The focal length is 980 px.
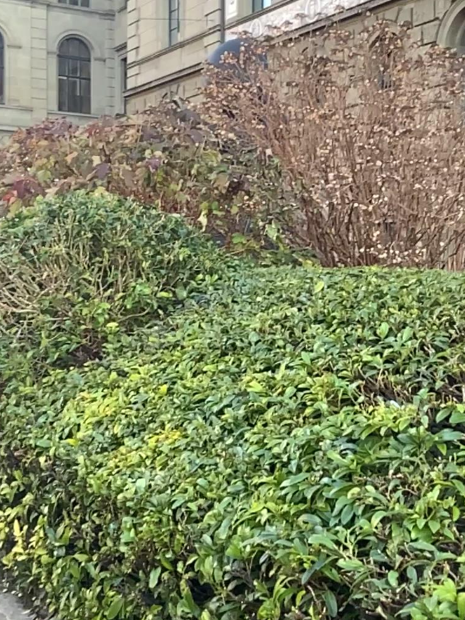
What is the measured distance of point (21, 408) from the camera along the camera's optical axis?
16.5 ft

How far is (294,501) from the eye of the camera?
3.03m

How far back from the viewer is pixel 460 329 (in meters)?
3.71

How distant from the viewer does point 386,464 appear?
2.96 m

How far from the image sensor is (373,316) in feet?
13.8

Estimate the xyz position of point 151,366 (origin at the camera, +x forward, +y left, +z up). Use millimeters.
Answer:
(4687, 381, -269)

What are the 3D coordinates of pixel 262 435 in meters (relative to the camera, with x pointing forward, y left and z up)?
(3.53, -0.11, -0.45)

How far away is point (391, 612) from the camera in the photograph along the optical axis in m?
2.46

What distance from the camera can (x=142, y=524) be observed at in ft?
11.5

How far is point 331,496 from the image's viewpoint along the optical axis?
2.92 meters

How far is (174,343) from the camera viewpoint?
4.94 metres
